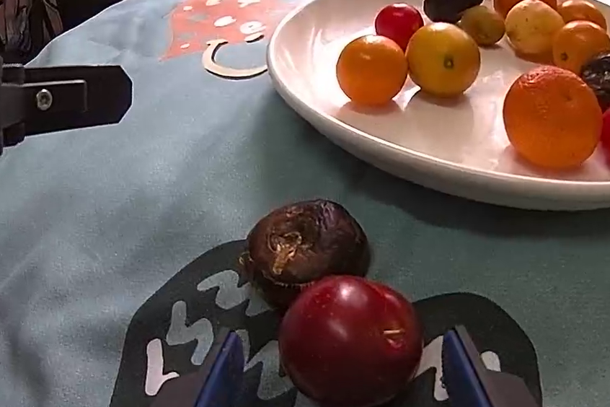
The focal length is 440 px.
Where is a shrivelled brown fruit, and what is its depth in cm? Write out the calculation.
Location: (306, 252)
Opposite edges: (247, 277), (359, 223)
Apparent size = √((359 − 247)² + (277 − 223)²) = 124 px
True size ≈ 4.2 cm
Depth = focal length × true size / apparent size = 440 × 4.2 / 124 = 14.9 cm
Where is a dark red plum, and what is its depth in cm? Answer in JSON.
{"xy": [351, 342], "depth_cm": 10.9}
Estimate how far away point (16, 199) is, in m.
0.206
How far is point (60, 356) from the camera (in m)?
0.141
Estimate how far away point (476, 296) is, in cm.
14.5
